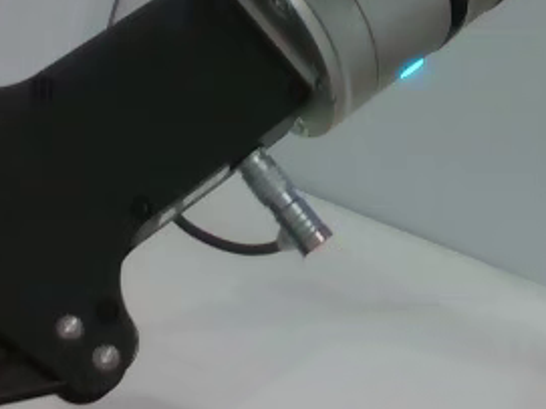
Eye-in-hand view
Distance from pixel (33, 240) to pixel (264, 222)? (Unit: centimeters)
~48.4 cm
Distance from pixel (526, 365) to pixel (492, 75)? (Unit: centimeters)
~23.6 cm
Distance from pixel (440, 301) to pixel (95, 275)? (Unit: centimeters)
~45.9 cm
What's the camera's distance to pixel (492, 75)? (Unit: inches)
~32.4 in
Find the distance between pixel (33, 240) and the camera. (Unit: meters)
~0.296 m
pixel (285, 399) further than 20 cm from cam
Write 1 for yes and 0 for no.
1
